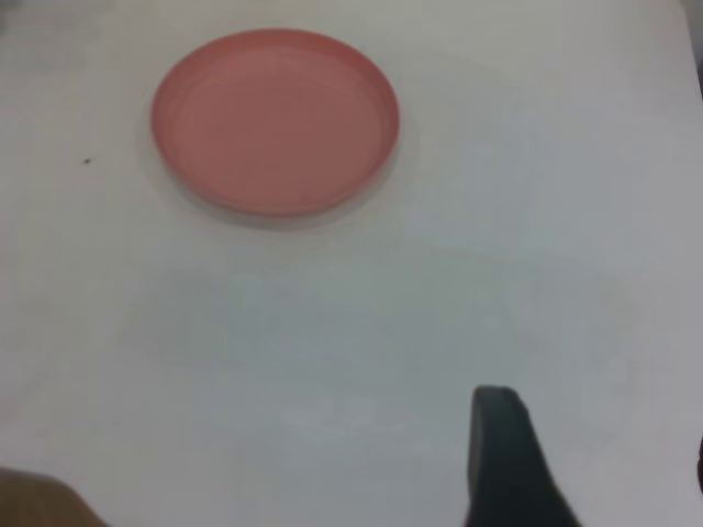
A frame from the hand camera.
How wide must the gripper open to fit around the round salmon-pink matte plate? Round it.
20 centimeters.
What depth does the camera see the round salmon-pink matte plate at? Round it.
57 centimeters.
